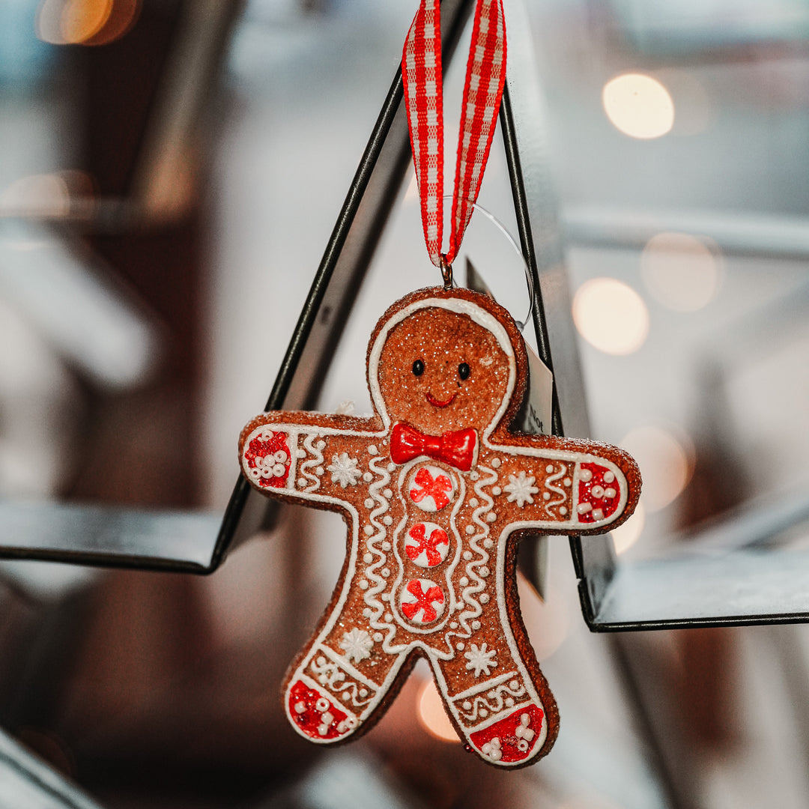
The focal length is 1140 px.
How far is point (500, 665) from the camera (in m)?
0.199
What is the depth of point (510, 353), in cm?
19.2
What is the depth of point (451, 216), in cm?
19.8
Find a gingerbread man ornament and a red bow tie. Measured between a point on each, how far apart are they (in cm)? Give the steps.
Gingerbread man ornament: at (434, 527), depth ≈ 19.9 cm
Red bow tie: at (434, 446), depth ≈ 19.7 cm
Offset across the image ≈ 1.4 cm
Depth offset = 19.9 − 19.7 = 0.2 cm
Straight-line distance = √(offset across the image² + depth offset²) = √(1.4² + 0.2²) = 1.4 cm
